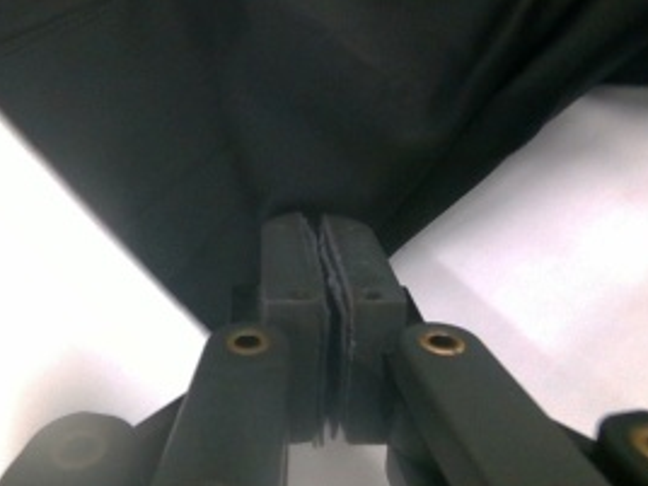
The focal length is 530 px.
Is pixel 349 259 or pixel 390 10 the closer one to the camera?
pixel 349 259

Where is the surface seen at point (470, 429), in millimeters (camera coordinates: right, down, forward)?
(15, 19, 56)

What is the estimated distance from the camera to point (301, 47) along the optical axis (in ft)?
0.418

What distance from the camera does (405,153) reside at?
109mm

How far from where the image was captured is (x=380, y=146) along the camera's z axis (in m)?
0.111

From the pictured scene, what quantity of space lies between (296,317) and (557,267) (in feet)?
0.247

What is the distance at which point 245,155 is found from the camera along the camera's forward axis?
116 mm

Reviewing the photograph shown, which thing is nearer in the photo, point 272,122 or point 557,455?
point 557,455

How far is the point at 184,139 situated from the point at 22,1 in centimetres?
8.6

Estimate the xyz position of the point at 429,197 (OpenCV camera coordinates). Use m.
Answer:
(0.021, -0.010, 0.111)

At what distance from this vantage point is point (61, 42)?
5.58 inches

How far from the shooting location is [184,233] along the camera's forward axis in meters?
0.107

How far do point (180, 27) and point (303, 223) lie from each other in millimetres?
80

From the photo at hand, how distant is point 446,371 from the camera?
65mm

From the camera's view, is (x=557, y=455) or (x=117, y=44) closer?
(x=557, y=455)

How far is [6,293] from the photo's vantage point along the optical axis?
122 mm

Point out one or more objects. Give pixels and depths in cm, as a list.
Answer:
- fabric (359, 68): 12.2 cm
